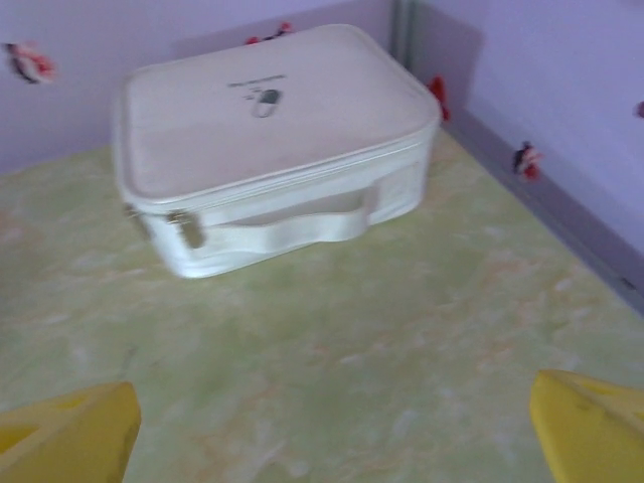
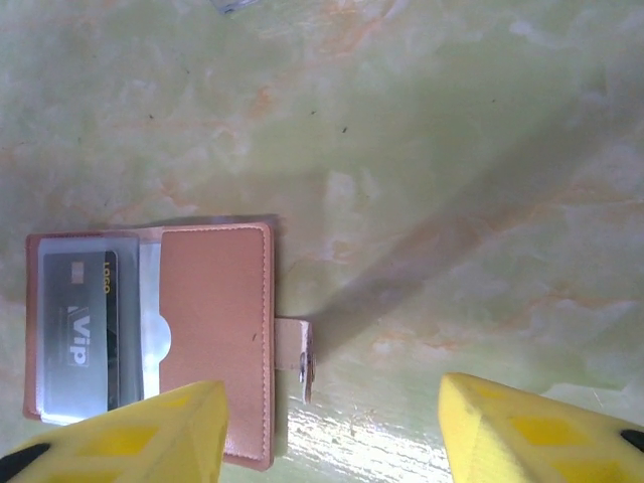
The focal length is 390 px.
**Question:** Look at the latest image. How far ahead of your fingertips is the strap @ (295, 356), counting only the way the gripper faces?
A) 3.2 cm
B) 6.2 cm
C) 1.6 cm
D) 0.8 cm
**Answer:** B

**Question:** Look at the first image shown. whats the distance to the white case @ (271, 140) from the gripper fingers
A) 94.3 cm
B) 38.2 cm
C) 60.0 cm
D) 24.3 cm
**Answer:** D

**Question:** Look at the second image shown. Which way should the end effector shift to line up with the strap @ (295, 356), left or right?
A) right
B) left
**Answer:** B

